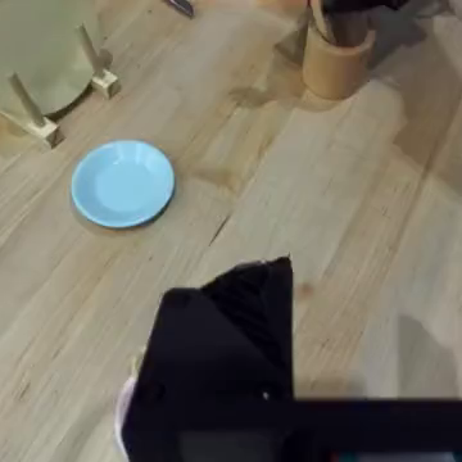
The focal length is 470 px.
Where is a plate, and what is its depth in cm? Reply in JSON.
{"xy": [122, 177], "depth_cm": 37.7}
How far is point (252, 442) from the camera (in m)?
0.106
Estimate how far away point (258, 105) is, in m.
0.425
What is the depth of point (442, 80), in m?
0.461
